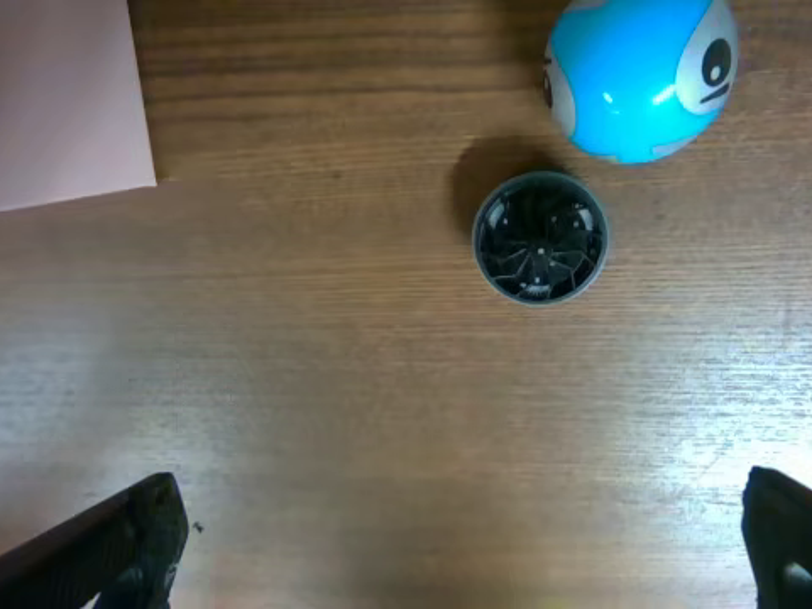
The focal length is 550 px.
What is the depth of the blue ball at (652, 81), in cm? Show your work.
Real size ≈ 5.6 cm
Opposite edges: (545, 81), (733, 81)
Apparent size = 733 - 545 = 188 px
Distance from the camera = focal length · real size / apparent size = 550 · 5.6 / 188 = 16.4 cm
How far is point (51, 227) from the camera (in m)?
0.259
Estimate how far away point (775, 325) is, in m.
0.235
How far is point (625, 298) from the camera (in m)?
0.239
